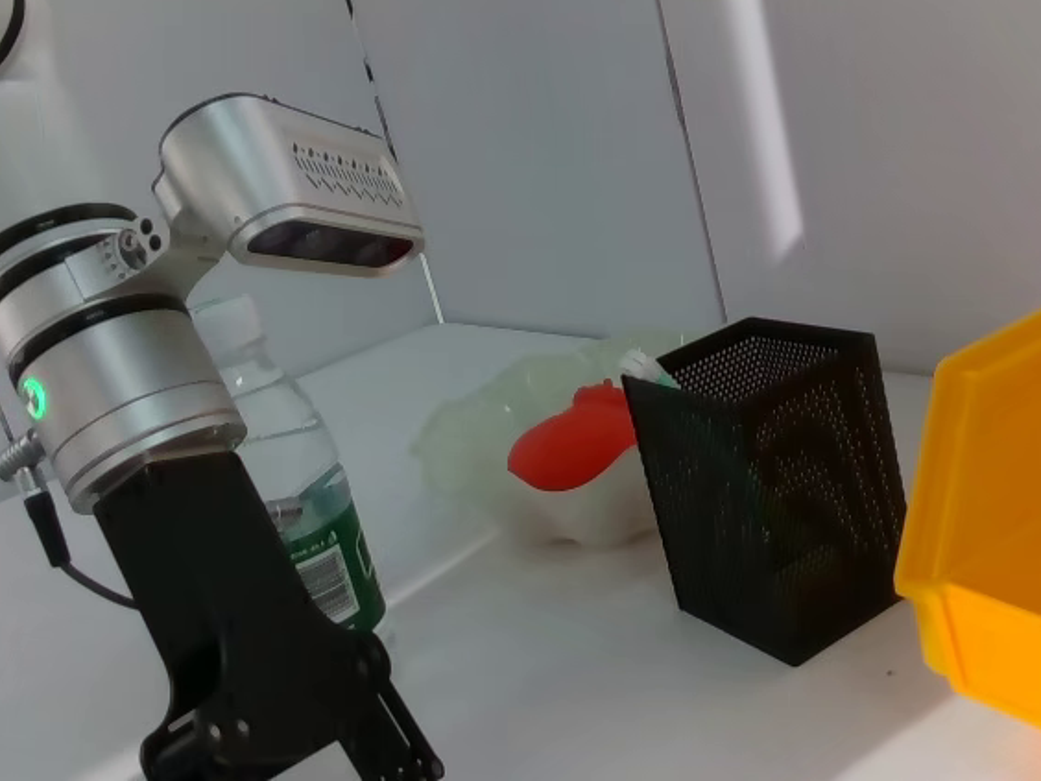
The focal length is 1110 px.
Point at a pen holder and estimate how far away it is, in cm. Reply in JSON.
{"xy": [768, 456], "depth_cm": 40.4}
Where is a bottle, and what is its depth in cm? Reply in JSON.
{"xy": [288, 453], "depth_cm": 44.6}
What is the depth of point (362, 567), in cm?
46.6
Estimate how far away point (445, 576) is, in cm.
57.0
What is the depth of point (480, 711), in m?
0.449
